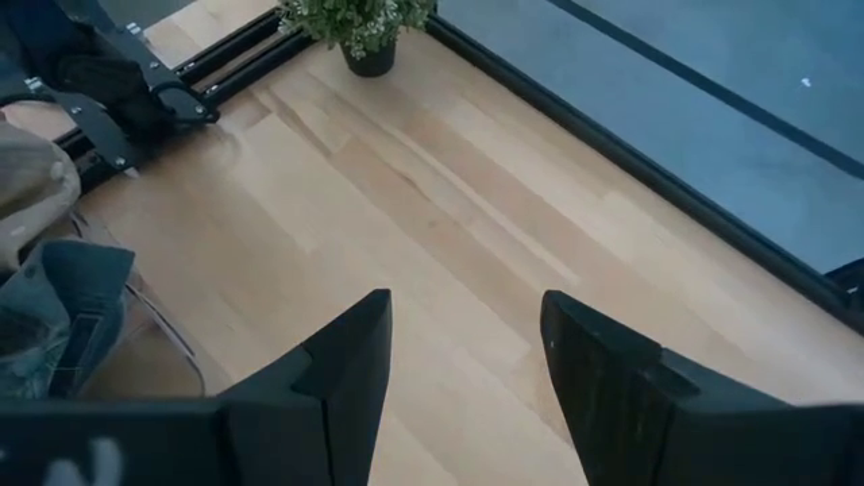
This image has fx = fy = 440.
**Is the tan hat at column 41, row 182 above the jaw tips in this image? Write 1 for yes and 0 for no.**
1

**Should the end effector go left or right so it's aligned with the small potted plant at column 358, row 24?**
left

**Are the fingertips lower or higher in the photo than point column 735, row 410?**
higher

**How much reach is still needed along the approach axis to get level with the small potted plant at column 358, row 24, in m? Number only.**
0.405

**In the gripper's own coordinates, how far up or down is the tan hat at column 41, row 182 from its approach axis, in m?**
down by 0.027

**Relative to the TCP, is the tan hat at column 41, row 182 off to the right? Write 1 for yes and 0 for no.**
0

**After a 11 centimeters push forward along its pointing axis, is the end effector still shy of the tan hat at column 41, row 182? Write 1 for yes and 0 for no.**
1

